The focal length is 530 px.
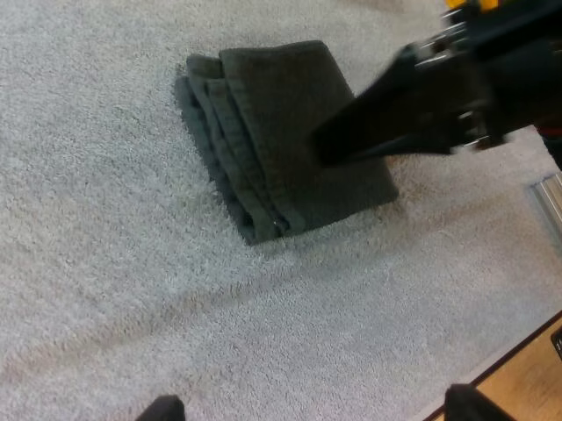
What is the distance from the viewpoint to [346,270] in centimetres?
35.9

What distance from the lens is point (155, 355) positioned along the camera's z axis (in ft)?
0.90

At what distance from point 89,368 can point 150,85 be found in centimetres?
16.5

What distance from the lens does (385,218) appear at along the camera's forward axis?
0.40 metres

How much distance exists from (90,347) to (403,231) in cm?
23.7

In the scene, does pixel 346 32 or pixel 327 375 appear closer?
pixel 327 375

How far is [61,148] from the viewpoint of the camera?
28.1cm

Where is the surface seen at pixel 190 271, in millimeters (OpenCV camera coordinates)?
(-58, 29, 300)

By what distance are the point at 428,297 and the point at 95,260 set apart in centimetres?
23.5

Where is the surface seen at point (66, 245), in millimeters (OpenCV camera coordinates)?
(-113, 13, 267)

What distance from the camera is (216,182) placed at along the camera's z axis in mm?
324

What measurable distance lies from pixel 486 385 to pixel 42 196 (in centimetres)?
32.3

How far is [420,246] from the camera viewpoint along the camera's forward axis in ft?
1.33

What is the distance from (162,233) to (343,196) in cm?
13.2

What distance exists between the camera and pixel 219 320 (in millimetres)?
299

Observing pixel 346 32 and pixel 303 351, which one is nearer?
pixel 303 351

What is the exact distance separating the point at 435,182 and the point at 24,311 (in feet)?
1.04

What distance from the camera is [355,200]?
0.38 m

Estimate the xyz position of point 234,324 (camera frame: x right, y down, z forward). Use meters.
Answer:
(-0.033, 0.059, 0.304)

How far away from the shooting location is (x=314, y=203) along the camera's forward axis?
354 millimetres
